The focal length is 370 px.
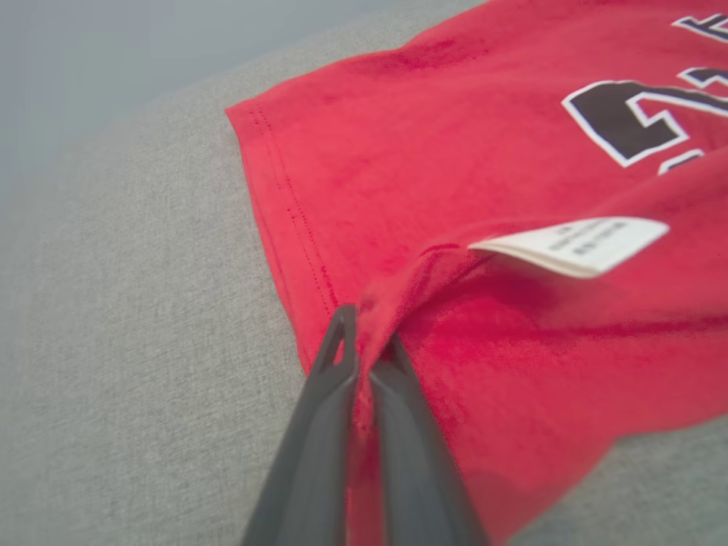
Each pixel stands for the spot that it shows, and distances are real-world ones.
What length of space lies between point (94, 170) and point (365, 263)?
22.9 cm

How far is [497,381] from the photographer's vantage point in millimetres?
111

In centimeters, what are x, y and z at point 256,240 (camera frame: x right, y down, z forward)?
(-4.9, -1.5, 17.2)

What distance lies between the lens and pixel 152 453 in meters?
0.13

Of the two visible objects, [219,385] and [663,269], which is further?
[219,385]

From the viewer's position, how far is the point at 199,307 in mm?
159

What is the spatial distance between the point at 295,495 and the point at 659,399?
104mm

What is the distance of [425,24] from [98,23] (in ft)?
1.48

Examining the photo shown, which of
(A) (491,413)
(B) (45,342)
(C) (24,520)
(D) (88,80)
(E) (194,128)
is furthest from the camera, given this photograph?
(D) (88,80)

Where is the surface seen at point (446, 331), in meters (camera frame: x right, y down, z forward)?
(0.027, 0.019, 0.121)

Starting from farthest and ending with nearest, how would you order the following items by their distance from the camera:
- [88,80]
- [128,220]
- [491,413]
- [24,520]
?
[88,80] → [128,220] → [24,520] → [491,413]

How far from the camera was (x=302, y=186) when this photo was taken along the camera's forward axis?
17.6cm

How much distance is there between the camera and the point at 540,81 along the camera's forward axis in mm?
169

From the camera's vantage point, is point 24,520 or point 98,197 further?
point 98,197

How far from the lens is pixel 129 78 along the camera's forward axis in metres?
0.52

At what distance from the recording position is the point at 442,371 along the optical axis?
115 millimetres

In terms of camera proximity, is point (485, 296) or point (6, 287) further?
point (6, 287)

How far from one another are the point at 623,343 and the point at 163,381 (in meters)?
0.16

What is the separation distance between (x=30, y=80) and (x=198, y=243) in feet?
1.75

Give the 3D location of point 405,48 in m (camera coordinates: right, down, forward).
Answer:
(0.023, -0.124, 0.202)

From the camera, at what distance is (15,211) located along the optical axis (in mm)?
261

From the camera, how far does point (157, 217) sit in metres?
0.20

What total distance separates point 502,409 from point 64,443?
0.537 feet
